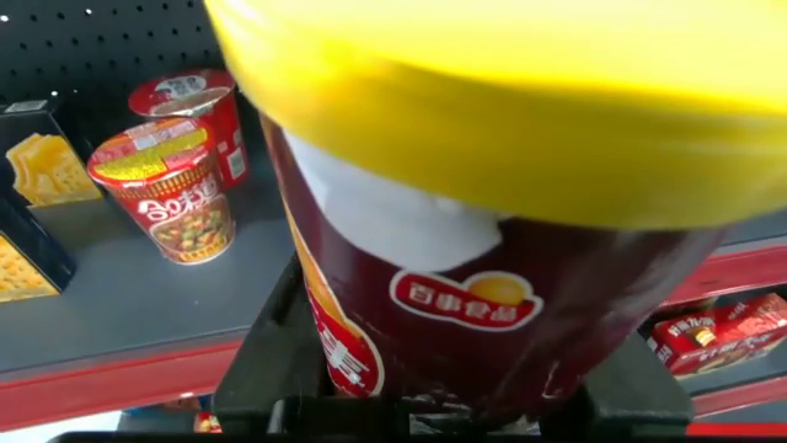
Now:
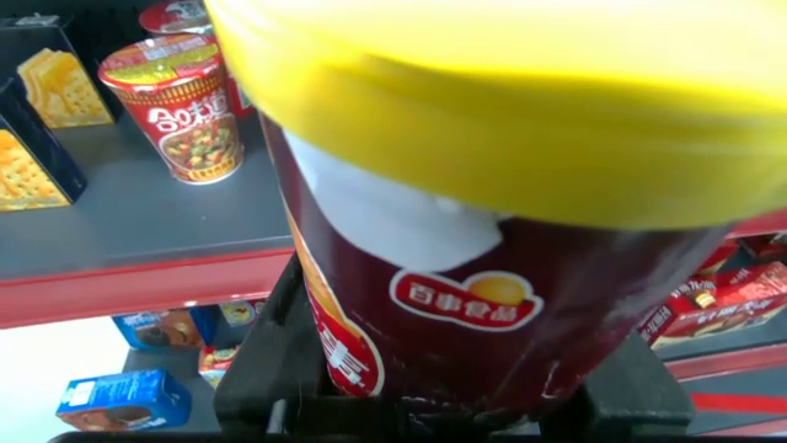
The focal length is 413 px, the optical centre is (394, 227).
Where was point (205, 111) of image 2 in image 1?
[196, 197]
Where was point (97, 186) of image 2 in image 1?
[87, 270]
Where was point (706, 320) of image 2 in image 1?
[708, 357]
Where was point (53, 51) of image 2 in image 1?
[42, 135]
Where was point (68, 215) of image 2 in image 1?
[57, 305]
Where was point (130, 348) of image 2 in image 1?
[123, 416]
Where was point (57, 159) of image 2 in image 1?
[45, 249]
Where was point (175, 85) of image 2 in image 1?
[164, 179]
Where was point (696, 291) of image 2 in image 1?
[696, 328]
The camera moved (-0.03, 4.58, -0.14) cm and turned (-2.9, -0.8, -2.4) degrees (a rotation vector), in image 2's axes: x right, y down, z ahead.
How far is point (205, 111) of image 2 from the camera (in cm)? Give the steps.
Same point in image 1: (196, 197)
Lens distortion: small
With the camera's turn undone = (196, 197) rotated by (2.9, 0.8, 2.4) degrees = (204, 168)
Shift in y = 168 - 111 = 57 px
Pixels from centre = 168 - 227 = -59 px
Depth = (focal length × move down - pixels from centre × move ahead) / shift = (413 × 4.58 - (-59) × (-0.14)) / 57 = (1891.54 - 8.26) / 57 = 1883.28 / 57 = 33.0 cm
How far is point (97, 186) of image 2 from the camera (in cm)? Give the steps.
Same point in image 1: (87, 270)
Lens distortion: small
With the camera's turn undone = (87, 270) rotated by (2.9, 0.8, 2.4) degrees = (96, 236)
Shift in y = 236 - 186 = 50 px
Pixels from centre = 236 - 227 = 9 px
Depth = (focal length × move down - pixels from centre × move ahead) / shift = (413 × 4.58 - 9 × (-0.14)) / 50 = (1891.54 - (-1.26)) / 50 = 1892.8 / 50 = 37.9 cm
